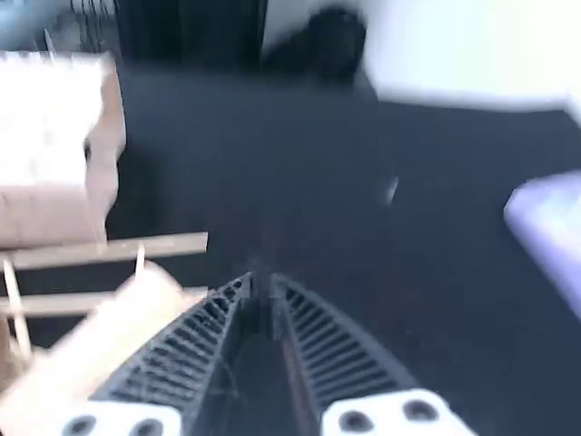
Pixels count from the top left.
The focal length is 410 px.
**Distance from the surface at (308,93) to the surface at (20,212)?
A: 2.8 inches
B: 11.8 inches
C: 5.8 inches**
B

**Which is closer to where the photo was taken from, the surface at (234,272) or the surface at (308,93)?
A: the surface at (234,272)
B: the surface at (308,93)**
A

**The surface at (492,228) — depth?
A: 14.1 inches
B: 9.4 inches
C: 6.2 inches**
A

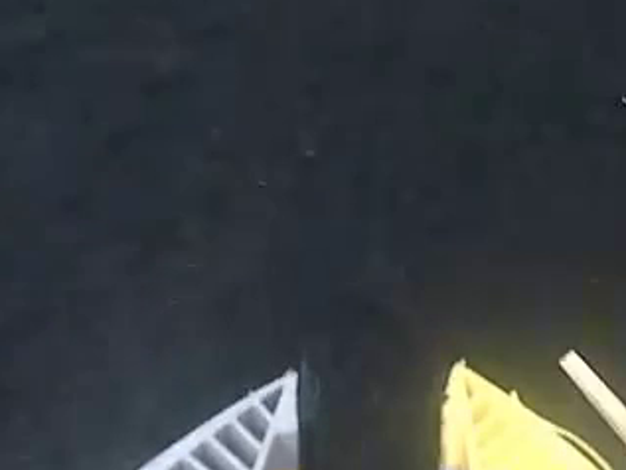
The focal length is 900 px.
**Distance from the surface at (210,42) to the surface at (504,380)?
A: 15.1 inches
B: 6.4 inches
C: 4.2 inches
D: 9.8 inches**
C

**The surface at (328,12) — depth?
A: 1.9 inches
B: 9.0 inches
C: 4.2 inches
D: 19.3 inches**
B

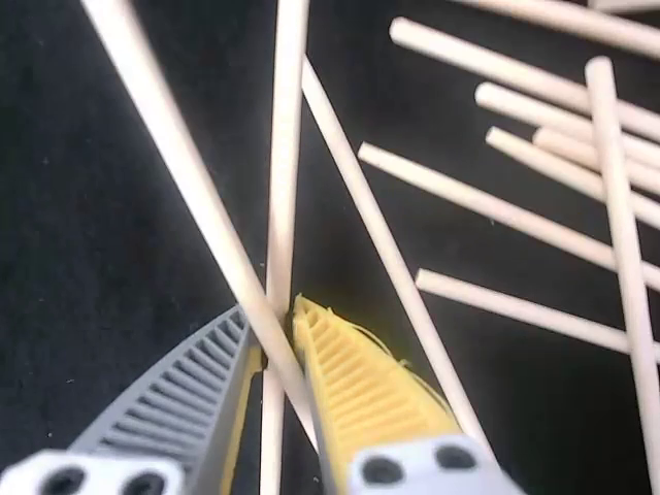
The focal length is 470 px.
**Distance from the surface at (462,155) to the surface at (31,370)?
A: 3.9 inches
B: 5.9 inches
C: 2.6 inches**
B

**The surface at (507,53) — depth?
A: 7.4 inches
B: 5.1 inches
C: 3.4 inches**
B

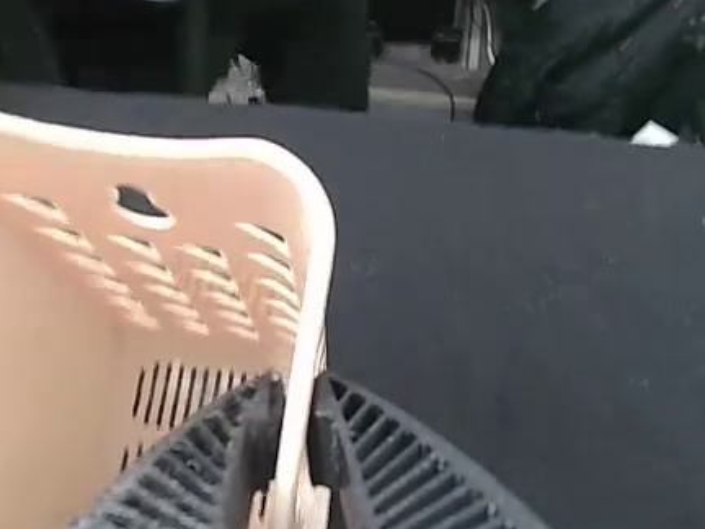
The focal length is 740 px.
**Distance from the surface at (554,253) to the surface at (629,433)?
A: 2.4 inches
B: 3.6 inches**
B

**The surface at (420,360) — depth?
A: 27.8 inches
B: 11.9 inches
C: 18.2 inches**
B

